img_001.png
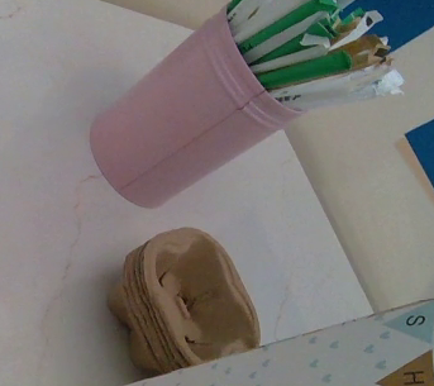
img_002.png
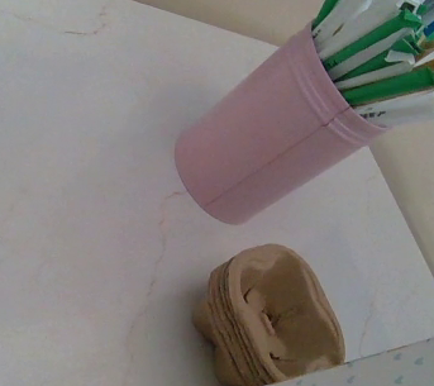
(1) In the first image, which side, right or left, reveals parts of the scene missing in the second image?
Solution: right
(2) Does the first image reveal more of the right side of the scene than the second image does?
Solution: yes
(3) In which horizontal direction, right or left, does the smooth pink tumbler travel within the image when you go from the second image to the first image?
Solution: left
